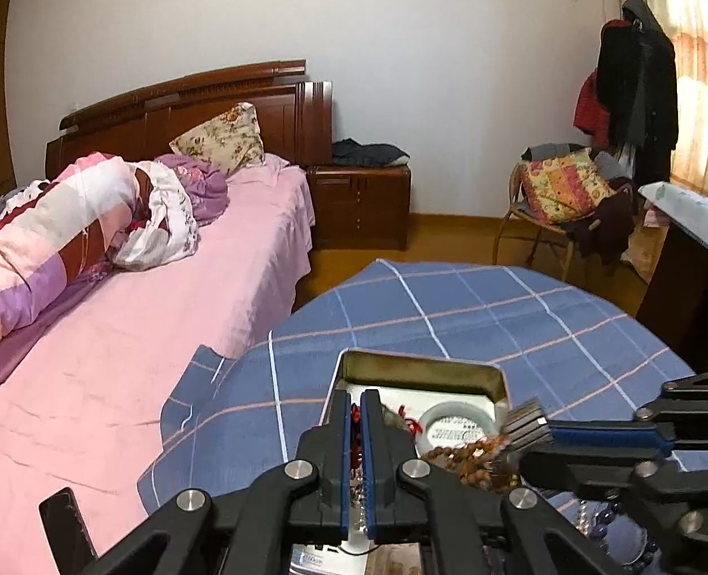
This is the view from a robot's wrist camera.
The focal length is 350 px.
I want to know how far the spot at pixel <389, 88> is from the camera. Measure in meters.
1.815 meters
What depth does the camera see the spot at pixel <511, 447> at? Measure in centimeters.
11.0 centimeters
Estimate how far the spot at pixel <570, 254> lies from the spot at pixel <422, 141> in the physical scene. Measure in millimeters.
1176 millimeters
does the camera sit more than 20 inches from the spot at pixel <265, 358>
nope
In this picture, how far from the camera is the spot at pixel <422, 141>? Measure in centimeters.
199.7 centimeters
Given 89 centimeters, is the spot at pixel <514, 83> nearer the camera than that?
nope
